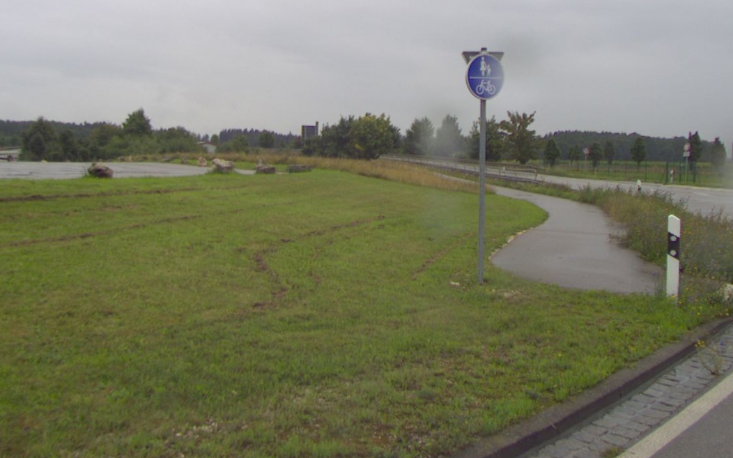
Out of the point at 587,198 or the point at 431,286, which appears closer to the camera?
the point at 431,286

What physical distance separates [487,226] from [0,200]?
10573mm

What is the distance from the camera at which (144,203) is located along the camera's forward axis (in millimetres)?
12583

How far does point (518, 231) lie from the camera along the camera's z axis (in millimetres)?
15838

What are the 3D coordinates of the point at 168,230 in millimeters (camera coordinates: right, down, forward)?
(-3072, 28, 10536)

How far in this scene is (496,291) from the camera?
895 cm

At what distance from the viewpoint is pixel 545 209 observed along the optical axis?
2336cm

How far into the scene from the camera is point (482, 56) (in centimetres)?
937

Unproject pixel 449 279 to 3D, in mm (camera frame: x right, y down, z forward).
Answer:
(1137, 672, 9829)

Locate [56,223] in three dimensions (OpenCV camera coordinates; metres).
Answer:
(-4.57, -0.07, 9.89)

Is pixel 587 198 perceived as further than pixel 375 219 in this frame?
Yes

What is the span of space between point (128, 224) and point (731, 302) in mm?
8099

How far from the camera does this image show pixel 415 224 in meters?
16.3

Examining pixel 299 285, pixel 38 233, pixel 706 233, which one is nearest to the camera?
pixel 299 285

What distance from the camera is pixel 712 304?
7.95m

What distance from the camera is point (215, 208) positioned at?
44.0ft

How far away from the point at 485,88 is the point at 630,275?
346 cm

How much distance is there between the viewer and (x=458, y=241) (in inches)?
548

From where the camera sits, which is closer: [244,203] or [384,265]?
[384,265]

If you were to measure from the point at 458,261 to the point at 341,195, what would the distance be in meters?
9.76

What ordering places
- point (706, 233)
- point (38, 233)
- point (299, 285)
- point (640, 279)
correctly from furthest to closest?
point (706, 233)
point (640, 279)
point (38, 233)
point (299, 285)

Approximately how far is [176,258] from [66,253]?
134 cm

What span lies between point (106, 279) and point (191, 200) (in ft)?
22.2
